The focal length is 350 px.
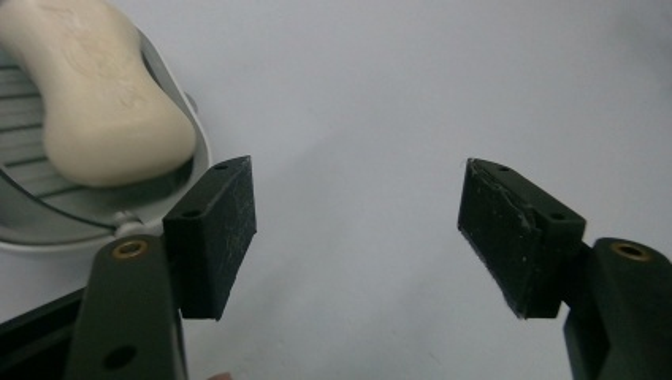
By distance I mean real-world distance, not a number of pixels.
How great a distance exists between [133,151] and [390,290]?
13.4cm

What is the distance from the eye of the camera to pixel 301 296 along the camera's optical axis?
6.63 inches

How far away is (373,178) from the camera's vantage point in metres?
0.20

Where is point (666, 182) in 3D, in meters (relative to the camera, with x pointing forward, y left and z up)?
(0.258, -0.249, 0.006)

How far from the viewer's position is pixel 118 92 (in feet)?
0.41

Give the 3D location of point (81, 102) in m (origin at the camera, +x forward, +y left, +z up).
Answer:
(0.120, 0.089, 0.031)

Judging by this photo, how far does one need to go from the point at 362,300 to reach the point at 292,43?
17.2 centimetres

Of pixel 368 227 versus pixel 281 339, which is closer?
pixel 281 339

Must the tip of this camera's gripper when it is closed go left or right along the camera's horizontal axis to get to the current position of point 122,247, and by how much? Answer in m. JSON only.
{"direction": "left", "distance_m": 0.050}

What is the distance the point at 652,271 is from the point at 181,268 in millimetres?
95

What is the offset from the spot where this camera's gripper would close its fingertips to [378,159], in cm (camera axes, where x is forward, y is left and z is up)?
(10.3, -2.1, 1.4)

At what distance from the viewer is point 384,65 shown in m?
0.24

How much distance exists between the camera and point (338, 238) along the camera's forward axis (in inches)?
7.28

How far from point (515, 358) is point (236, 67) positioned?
23.1 centimetres

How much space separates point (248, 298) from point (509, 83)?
0.795 ft

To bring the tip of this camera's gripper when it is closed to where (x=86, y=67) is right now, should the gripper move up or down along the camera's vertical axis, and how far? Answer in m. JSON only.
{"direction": "up", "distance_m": 0.040}

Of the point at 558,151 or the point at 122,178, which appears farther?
the point at 558,151

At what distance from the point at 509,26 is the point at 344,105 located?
0.584 feet

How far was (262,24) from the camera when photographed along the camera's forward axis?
0.23 metres

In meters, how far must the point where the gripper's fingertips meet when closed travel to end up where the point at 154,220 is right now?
0.08

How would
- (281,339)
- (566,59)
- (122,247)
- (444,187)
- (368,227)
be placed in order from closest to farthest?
(122,247)
(281,339)
(368,227)
(444,187)
(566,59)

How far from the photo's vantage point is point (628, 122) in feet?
0.90

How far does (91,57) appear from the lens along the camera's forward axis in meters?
0.13

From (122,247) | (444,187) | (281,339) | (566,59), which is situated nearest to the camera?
(122,247)

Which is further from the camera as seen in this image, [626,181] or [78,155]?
[626,181]

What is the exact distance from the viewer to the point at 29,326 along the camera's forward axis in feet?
0.20

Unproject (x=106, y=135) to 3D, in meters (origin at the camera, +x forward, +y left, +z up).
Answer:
(0.120, 0.081, 0.019)
